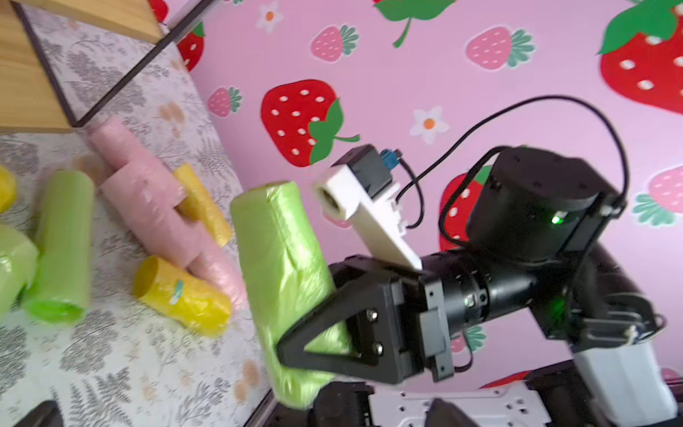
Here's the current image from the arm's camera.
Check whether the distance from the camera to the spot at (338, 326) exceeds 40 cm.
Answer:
No
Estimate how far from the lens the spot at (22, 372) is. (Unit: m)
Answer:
The camera is 0.265 m from the spot at (22, 372).
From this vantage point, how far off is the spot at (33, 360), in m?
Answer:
It's 0.277 m away.
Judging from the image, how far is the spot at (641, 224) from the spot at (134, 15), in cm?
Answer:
Roughly 75.2 cm in a straight line.
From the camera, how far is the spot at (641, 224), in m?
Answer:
Close to 0.685 m.
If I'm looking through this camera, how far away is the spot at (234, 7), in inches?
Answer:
Roughly 30.1 in from the viewpoint.
